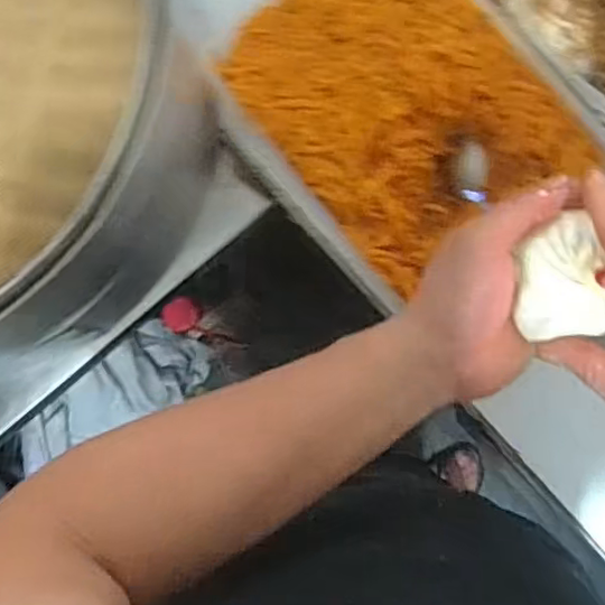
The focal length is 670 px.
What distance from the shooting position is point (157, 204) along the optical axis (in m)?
0.533

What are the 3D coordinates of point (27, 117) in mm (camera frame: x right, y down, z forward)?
(-205, -141, 497)

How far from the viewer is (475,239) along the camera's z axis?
33.5 centimetres

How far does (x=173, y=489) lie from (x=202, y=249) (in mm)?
331

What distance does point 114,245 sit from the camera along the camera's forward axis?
0.502 m

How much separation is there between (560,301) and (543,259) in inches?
0.88

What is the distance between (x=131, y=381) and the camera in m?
1.019

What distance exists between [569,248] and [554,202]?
0.088ft

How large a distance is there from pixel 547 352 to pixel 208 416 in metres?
0.175

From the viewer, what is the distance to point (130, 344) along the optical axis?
3.326ft

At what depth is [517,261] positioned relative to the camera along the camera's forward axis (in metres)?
0.332

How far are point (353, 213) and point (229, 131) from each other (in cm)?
17.3

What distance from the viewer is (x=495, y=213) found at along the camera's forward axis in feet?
1.093

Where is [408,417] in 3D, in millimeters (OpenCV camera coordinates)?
(56, 58, 352)

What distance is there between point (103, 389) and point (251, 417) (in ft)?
2.298

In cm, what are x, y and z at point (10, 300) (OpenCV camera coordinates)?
(-19.8, -0.4, 46.4)

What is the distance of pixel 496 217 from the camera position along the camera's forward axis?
332 mm

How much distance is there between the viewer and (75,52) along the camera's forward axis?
0.504 metres
